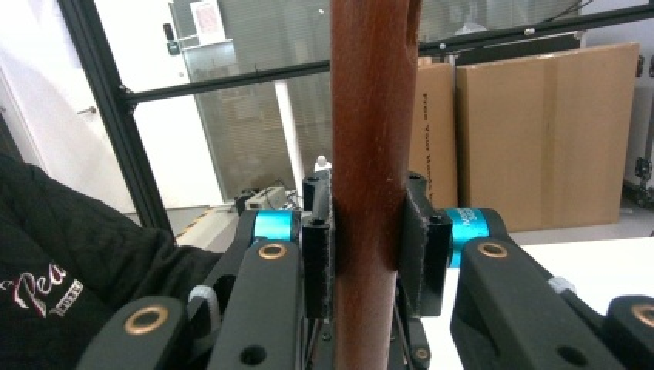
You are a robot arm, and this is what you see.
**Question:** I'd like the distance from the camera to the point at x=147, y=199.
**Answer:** approx. 83.6 centimetres

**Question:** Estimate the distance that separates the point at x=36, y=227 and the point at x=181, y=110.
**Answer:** approx. 264.0 centimetres

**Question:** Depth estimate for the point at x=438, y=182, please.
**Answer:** approx. 169.3 centimetres

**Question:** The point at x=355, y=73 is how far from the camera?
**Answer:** approx. 7.6 centimetres

